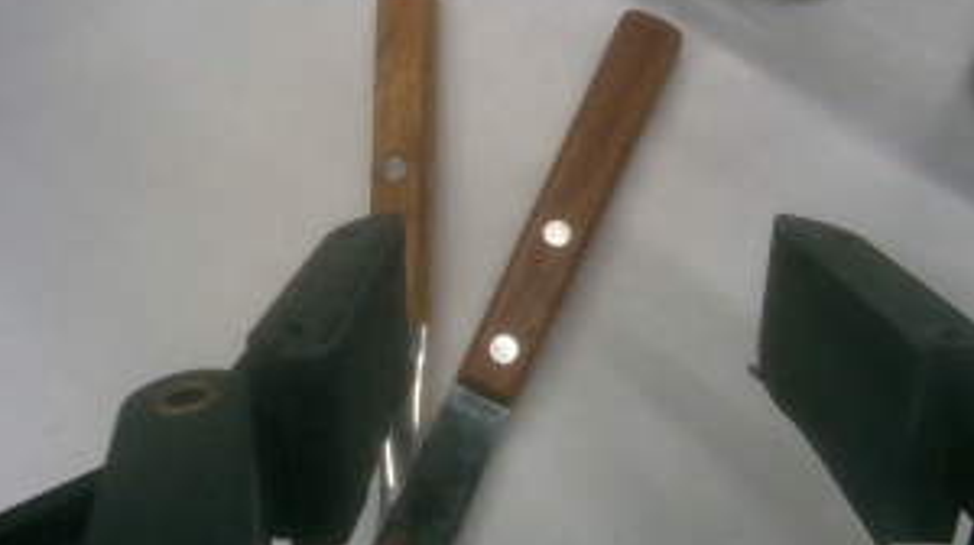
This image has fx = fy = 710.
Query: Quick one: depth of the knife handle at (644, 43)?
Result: That's 0.169 meters.
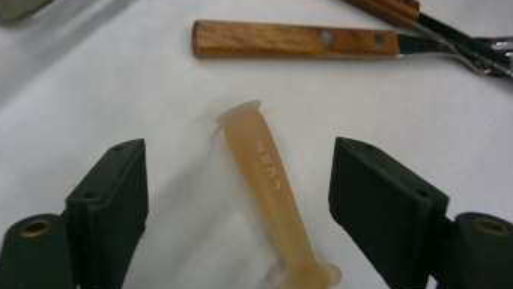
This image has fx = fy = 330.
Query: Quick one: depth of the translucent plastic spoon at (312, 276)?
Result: That's 0.124 meters.
